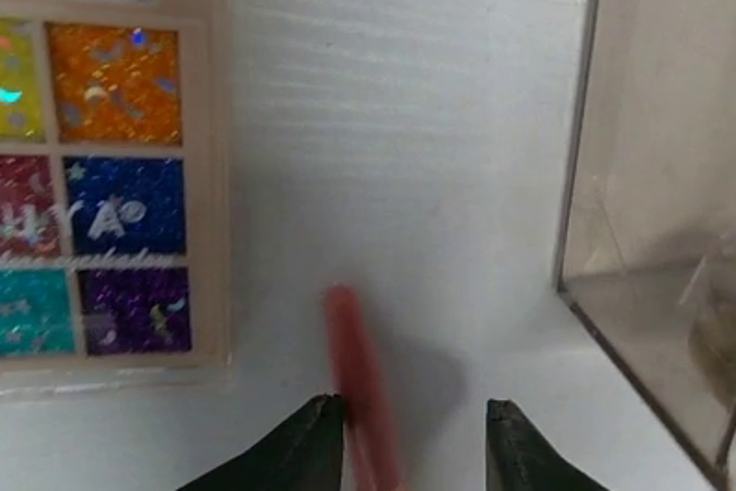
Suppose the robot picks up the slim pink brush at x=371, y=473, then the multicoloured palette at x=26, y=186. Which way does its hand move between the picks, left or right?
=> left
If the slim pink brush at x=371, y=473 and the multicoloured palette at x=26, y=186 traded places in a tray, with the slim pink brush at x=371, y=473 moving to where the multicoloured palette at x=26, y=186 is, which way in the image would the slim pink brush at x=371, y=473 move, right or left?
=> left
